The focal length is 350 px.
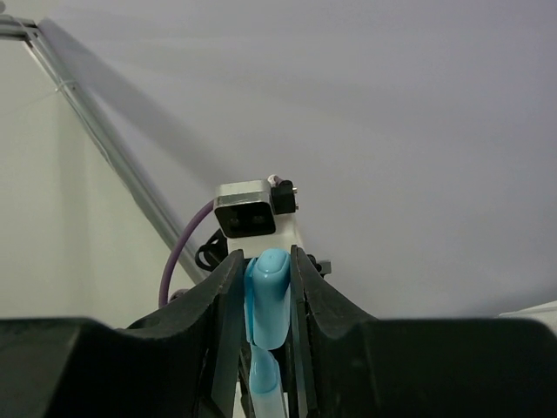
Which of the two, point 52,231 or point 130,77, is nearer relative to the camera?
point 130,77

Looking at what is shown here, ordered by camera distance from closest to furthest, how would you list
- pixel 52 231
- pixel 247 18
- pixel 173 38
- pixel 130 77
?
1. pixel 247 18
2. pixel 173 38
3. pixel 130 77
4. pixel 52 231

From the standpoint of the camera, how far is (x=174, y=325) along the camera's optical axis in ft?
0.234

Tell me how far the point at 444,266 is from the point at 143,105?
0.651 metres

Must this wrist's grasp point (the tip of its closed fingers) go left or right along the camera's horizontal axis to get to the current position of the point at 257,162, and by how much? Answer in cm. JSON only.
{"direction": "left", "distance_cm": 3.8}

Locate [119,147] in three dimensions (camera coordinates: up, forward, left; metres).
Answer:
(0.128, 0.686, 0.322)

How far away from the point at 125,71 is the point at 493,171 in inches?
26.75

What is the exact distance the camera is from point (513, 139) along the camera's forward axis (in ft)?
1.731

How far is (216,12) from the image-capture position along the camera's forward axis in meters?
0.564

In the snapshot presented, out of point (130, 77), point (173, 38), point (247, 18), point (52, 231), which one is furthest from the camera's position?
point (52, 231)

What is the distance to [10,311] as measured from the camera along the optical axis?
2.613 feet

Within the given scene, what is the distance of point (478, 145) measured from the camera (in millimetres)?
544

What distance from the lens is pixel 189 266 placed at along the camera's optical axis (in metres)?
0.683

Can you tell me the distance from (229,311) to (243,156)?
22.32 inches

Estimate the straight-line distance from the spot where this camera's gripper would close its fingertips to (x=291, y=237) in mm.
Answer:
106

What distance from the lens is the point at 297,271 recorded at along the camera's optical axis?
0.113m

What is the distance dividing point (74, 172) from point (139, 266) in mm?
232

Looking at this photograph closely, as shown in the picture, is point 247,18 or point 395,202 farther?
point 395,202

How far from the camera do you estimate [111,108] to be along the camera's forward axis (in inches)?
27.24

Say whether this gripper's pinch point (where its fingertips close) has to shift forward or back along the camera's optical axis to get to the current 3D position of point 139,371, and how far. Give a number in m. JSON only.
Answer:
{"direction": "back", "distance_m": 0.102}

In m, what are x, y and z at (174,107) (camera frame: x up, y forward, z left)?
(0.198, 0.652, 0.201)

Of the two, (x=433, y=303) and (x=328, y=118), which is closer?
(x=328, y=118)

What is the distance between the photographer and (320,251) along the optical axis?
68.8cm

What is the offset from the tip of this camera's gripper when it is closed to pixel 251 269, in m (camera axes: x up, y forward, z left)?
(-0.004, -0.010, 0.006)

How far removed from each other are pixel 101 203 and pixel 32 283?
271mm

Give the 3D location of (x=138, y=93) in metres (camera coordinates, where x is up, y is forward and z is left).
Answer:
(0.228, 0.662, 0.274)

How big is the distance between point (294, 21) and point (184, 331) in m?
0.577
